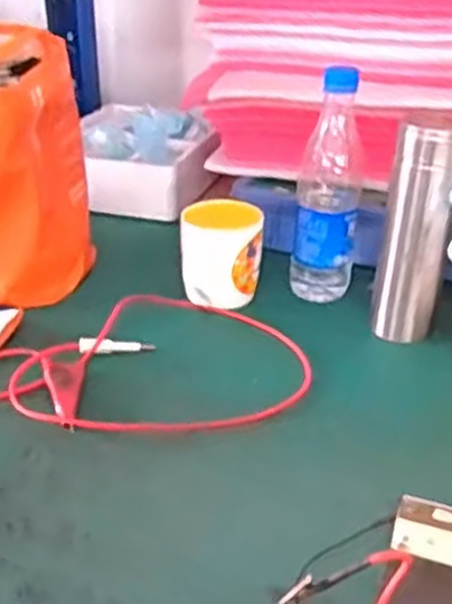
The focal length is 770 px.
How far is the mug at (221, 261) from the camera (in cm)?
78.4
